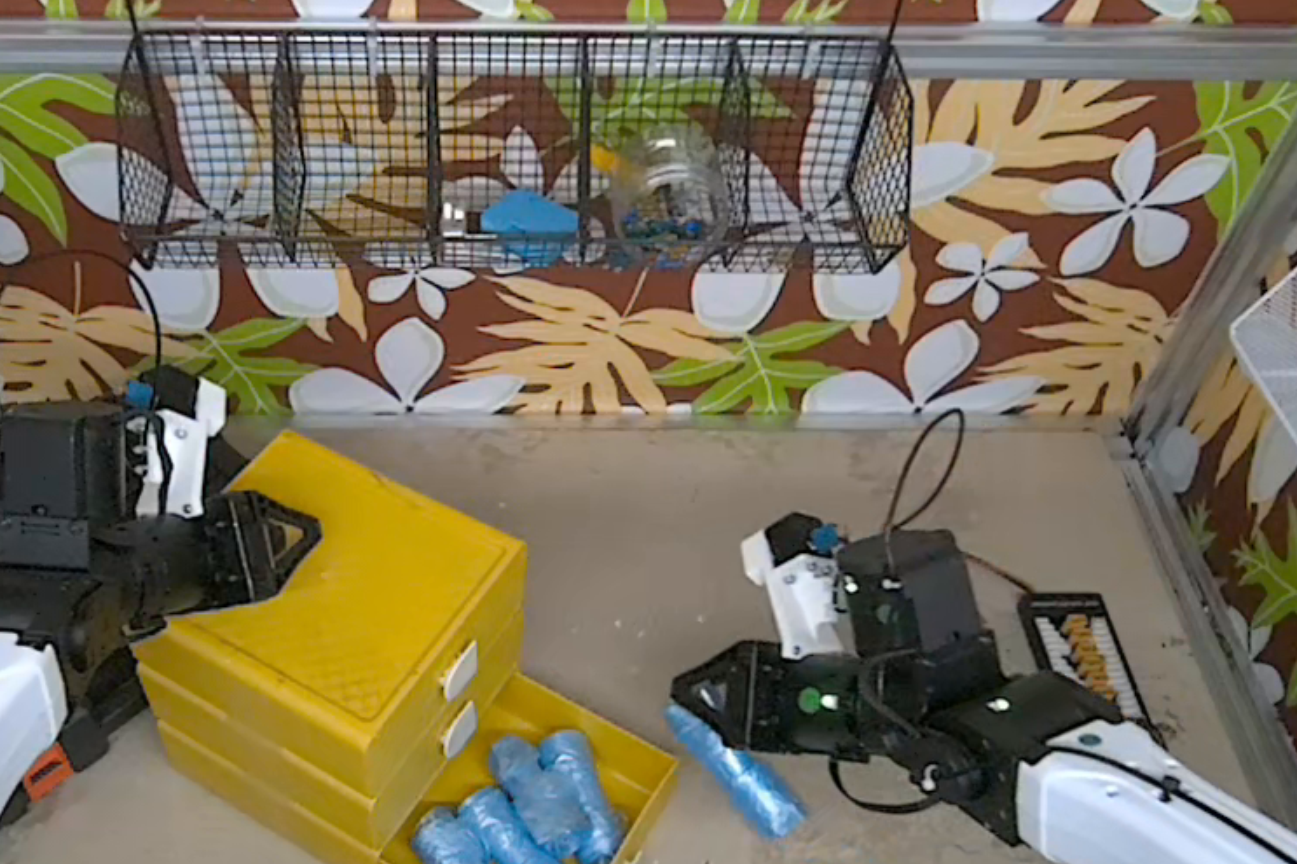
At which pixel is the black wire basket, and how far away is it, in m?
(360, 123), 0.982 m
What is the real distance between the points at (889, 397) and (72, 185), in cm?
78.1
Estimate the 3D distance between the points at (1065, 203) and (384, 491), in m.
0.650
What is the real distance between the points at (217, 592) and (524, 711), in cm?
32.2
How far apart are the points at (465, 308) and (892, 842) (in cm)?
58.2
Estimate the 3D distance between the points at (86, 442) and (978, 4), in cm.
72.6
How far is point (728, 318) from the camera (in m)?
1.183
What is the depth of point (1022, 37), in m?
0.968
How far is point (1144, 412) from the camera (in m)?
1.250
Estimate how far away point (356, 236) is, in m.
1.104
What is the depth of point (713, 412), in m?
1.273
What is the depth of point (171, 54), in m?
0.937
